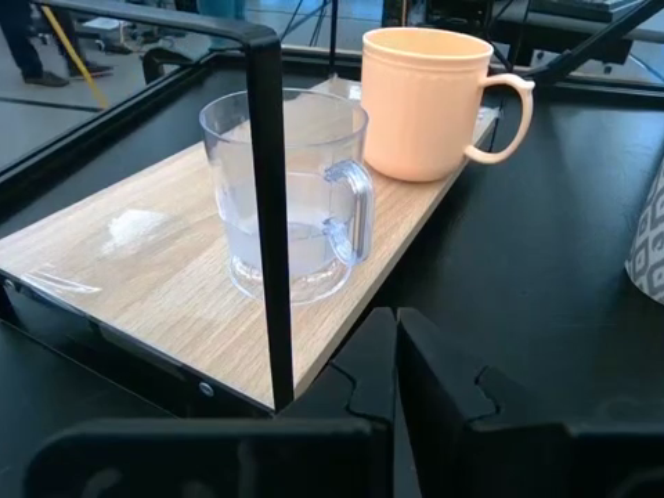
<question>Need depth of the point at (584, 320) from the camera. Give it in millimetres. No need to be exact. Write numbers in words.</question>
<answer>Two hundred seventy-five millimetres.</answer>
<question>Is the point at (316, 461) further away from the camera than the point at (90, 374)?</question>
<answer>No.</answer>
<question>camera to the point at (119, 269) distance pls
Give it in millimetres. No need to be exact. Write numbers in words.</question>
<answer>Two hundred thirty-eight millimetres.</answer>
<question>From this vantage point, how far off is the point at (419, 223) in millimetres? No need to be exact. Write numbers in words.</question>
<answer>Two hundred eighty-nine millimetres.</answer>
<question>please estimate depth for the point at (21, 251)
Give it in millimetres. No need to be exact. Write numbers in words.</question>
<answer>Two hundred forty-seven millimetres.</answer>
